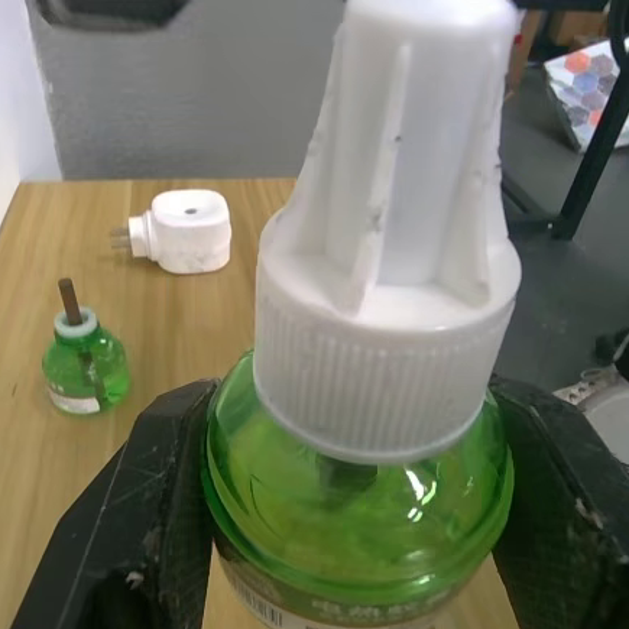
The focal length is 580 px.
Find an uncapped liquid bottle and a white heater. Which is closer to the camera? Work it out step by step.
Uncapped liquid bottle: at (84, 369), depth: about 28.0 cm
White heater: at (182, 233), depth: about 37.9 cm
Compare the depths: 28.0 < 37.9
Answer: uncapped liquid bottle
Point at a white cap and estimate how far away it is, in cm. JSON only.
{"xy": [392, 245], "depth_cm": 5.7}
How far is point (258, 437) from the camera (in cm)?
6.9
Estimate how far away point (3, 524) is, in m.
0.26
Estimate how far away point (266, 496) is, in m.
0.07
